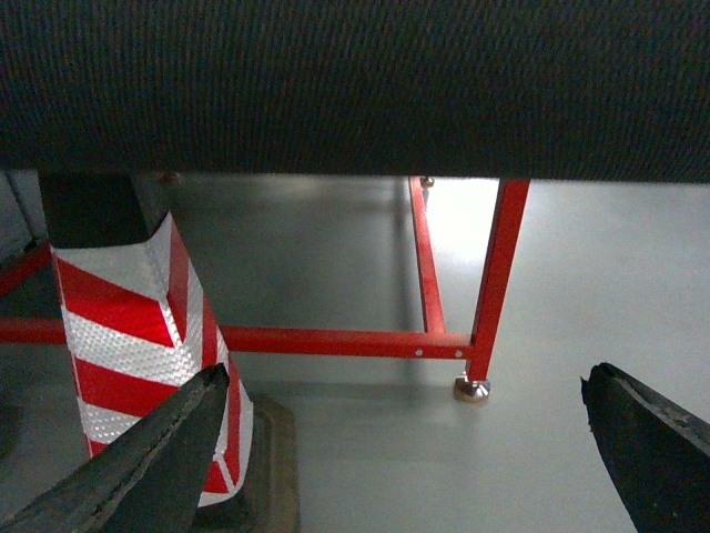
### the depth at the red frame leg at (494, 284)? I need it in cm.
about 81.6 cm

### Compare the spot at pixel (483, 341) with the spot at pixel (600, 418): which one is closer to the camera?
the spot at pixel (600, 418)

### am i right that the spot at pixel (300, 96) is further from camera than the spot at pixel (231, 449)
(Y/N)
N

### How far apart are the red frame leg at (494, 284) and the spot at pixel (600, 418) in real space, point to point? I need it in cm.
about 74.4 cm

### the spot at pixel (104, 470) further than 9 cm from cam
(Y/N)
N

